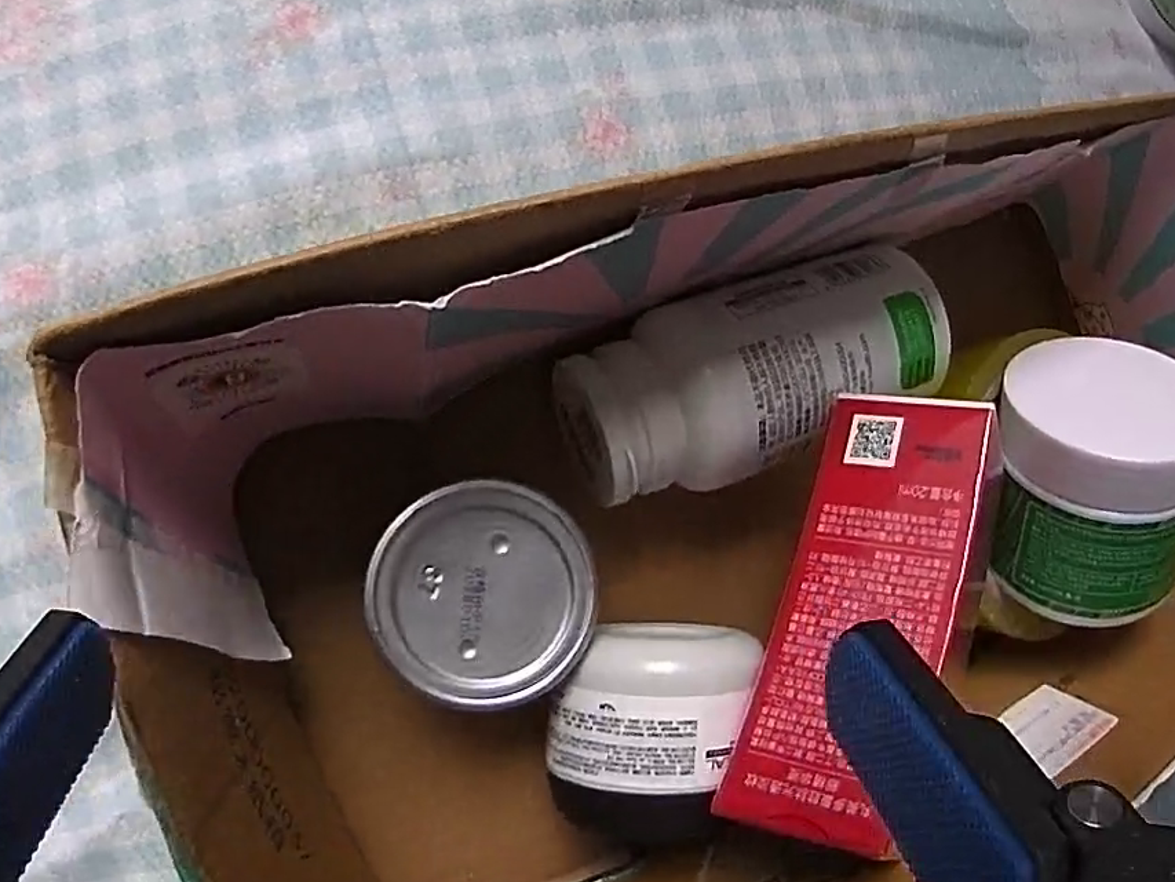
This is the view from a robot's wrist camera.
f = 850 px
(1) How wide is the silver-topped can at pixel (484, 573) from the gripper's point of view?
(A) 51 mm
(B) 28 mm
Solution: (A)
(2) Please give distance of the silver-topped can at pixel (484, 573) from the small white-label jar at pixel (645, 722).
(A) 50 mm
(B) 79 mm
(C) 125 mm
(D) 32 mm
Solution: (A)
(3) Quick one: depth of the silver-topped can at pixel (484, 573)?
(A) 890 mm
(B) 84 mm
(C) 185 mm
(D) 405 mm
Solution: (C)
